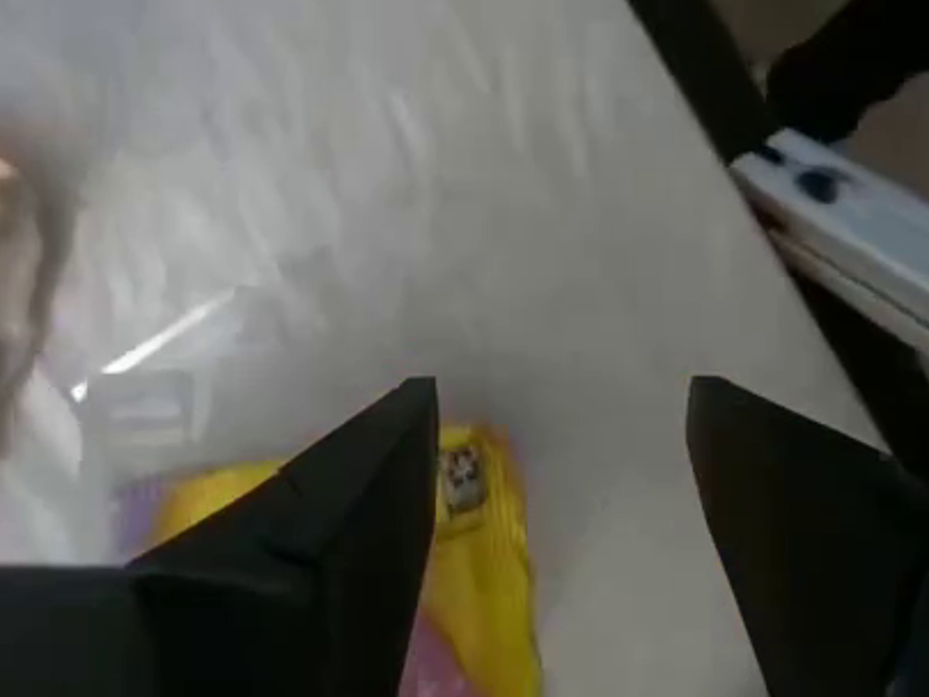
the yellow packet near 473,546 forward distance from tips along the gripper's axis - 2.1 cm
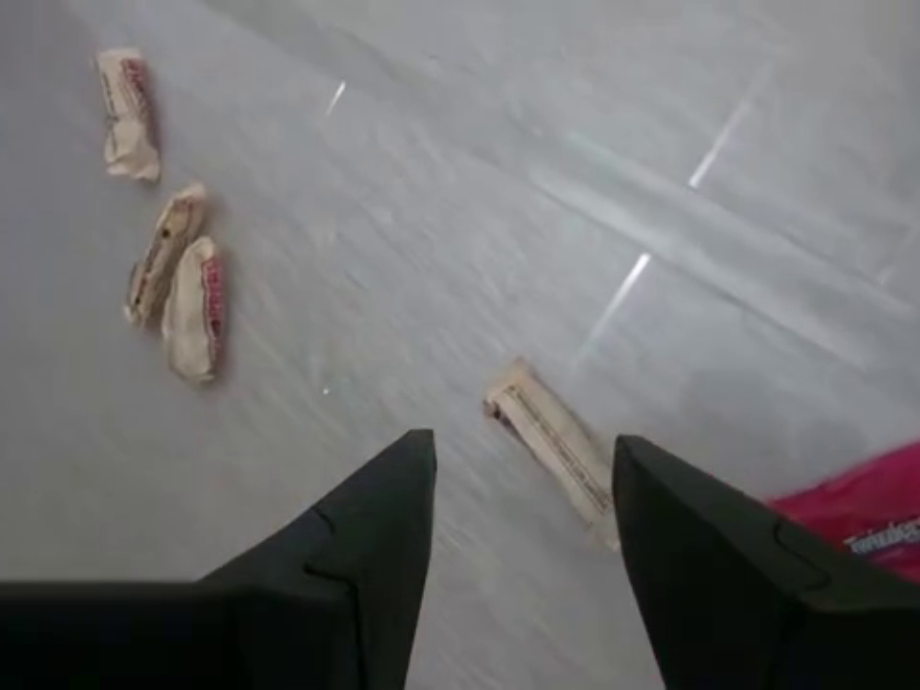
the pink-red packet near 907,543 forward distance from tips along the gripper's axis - 7.7 cm
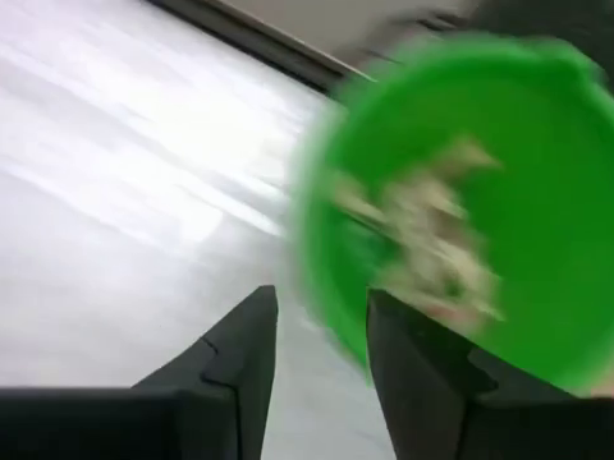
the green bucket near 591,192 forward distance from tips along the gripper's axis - 10.9 cm
